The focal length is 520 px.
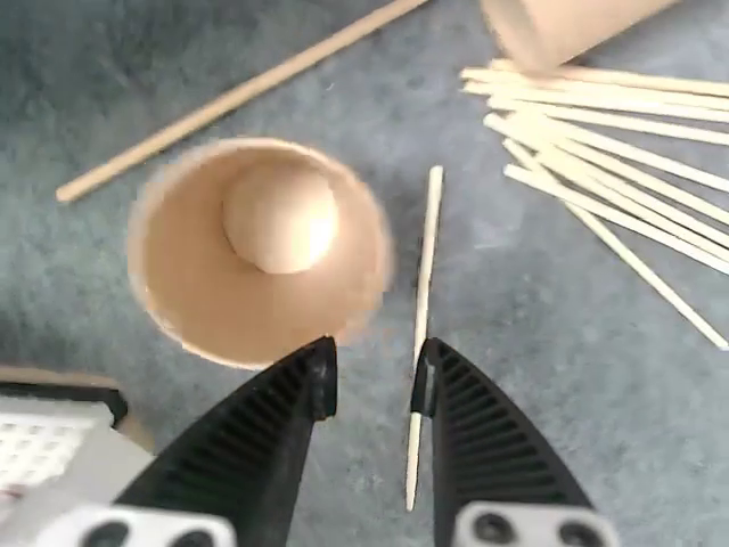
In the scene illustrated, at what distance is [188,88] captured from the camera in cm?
22.6

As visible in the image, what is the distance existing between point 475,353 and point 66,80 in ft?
0.777

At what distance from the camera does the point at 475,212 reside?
0.265 m

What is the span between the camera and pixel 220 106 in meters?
0.228

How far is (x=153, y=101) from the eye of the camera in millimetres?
225

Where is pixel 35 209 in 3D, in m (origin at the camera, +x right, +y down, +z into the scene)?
(-0.141, -0.027, 0.228)

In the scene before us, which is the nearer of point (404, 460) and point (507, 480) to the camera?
point (507, 480)

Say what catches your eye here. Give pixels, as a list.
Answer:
- thin loose chopstick [422, 331]

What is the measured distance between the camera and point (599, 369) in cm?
31.0

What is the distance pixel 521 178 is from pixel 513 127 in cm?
2.6

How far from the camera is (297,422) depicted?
0.106 metres

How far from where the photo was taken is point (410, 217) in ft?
0.851

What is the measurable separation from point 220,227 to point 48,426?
122 millimetres

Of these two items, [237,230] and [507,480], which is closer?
[507,480]

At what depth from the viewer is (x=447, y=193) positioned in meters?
0.259

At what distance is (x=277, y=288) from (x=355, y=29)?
0.121m

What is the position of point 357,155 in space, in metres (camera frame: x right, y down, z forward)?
(0.000, -0.055, 0.246)
